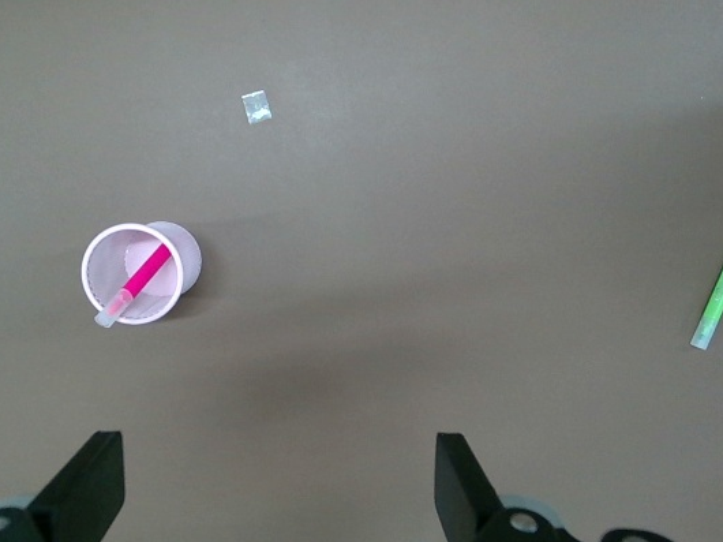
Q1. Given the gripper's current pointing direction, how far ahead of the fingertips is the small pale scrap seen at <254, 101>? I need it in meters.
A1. 0.391 m

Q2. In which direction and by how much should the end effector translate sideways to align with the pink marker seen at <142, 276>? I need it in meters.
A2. 0.153 m to the left

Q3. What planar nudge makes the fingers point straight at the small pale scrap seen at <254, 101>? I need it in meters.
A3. 0.052 m to the left, 0.174 m up

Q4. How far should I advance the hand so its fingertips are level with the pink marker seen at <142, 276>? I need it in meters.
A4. 0.335 m

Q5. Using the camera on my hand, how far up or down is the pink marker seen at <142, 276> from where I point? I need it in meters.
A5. 0.003 m up

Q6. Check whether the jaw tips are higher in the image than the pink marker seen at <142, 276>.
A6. no

